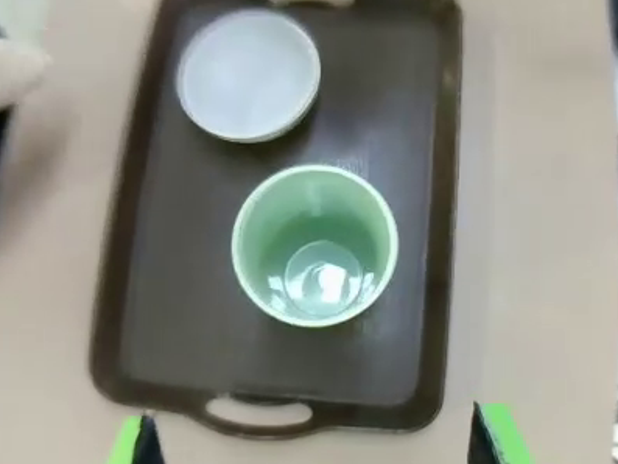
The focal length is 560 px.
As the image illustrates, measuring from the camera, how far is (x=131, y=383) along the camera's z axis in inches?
17.51

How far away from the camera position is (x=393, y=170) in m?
0.472

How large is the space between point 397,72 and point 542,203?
0.174m

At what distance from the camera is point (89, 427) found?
1.460ft

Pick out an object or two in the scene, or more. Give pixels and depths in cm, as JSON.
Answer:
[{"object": "green cup", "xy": [316, 246], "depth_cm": 45.9}]

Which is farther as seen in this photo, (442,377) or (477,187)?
(477,187)

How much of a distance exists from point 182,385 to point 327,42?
0.328 m

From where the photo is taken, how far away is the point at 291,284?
0.456 m

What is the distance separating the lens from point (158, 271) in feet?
1.534

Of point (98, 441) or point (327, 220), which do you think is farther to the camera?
point (98, 441)

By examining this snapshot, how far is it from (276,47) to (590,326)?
1.196 feet

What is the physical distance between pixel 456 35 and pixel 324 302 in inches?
10.59

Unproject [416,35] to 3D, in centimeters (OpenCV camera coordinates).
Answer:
(9.8, -18.5, 50.1)

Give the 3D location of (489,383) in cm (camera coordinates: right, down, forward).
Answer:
(14.7, 12.4, 43.4)

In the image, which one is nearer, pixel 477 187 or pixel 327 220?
pixel 327 220

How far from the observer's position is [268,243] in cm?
37.2

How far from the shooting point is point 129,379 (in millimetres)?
447

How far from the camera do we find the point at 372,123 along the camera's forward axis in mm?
483
